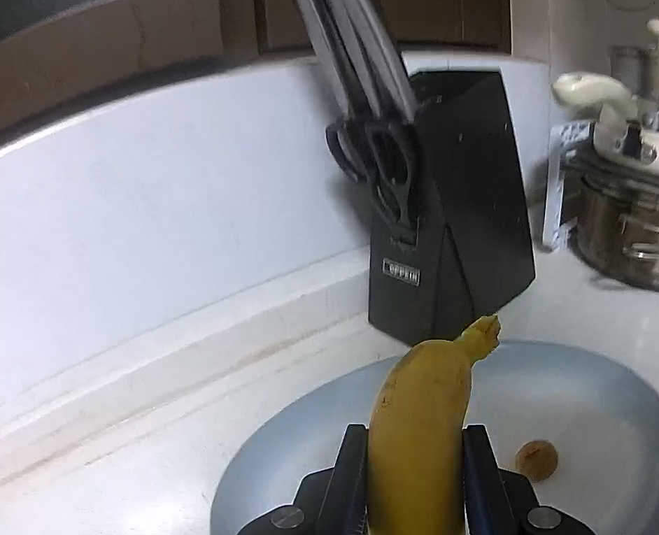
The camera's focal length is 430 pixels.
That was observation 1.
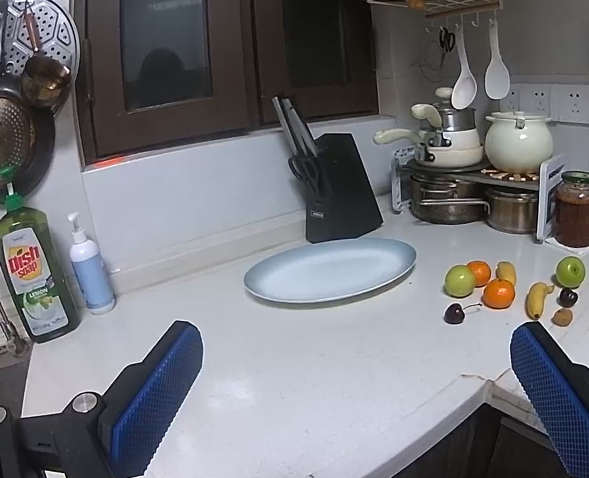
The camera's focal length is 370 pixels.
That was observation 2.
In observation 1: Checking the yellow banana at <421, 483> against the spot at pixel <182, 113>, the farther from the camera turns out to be the spot at pixel <182, 113>.
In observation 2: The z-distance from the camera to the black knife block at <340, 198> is 77 centimetres.
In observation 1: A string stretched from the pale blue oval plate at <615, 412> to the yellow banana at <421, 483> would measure 24 centimetres.
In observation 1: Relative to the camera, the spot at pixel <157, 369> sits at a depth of 34 centimetres.
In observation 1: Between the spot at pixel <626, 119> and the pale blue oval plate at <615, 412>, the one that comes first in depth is the pale blue oval plate at <615, 412>.
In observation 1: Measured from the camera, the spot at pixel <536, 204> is 54 centimetres away.
